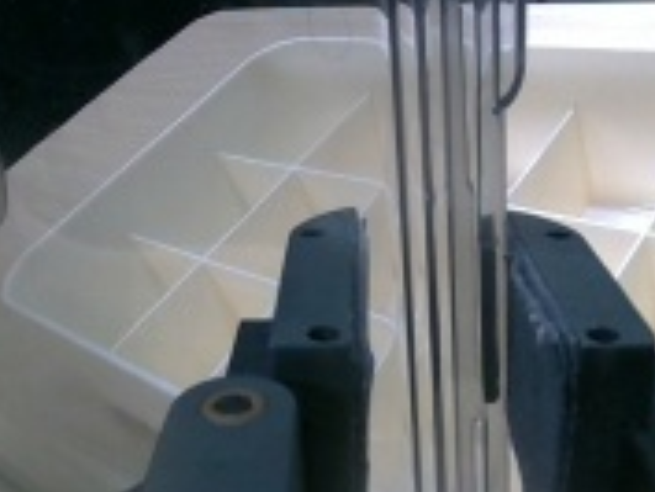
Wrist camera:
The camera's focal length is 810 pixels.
1. Estimate the distance that separates the surface at (253, 379) and the surface at (627, 442). Give it in centimeters.
It's about 3.6 cm.
2. What's the range from the camera to the surface at (249, 419) in centimeters?
The camera is 6.9 cm from the surface at (249, 419).
3. For the log: distance between the surface at (516, 349) and the surface at (619, 109) in centimeters?
Approximately 25.1 cm.
4. What's the distance to the surface at (627, 442) from the camera position in centimeters?
7.6 cm from the camera.
